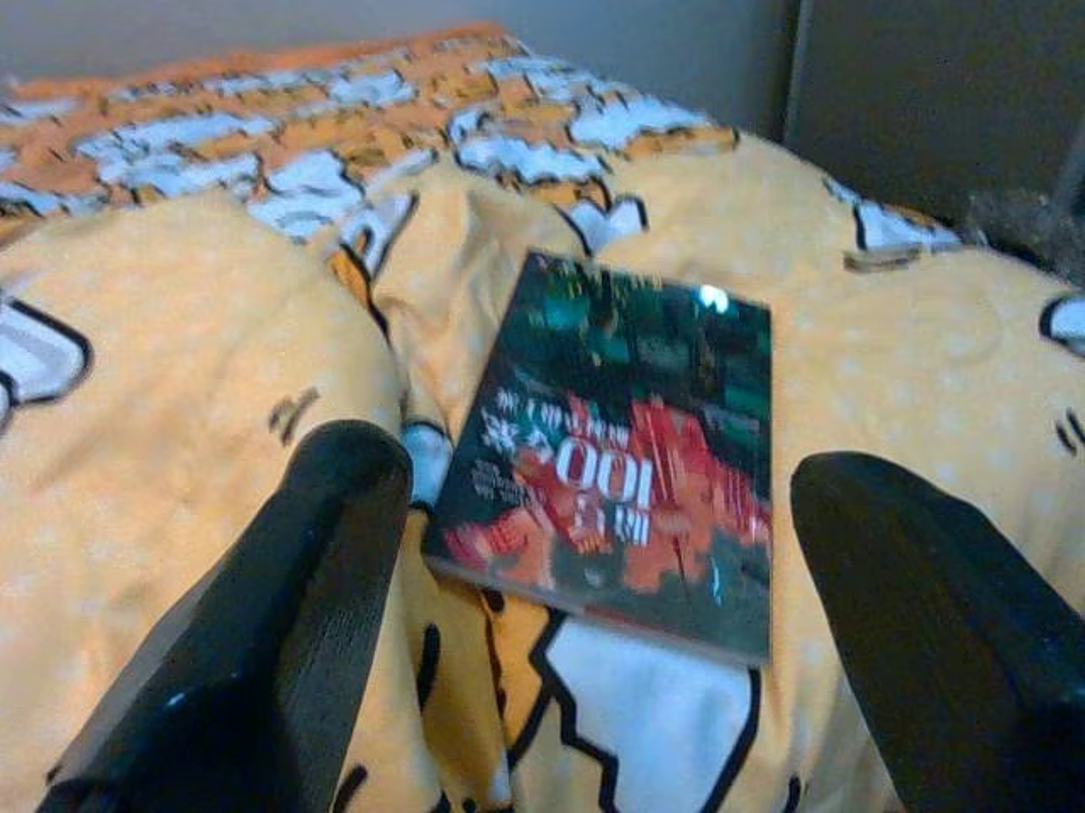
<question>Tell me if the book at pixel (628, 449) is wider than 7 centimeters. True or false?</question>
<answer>True</answer>
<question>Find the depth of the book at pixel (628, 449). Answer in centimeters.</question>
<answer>31.1</answer>
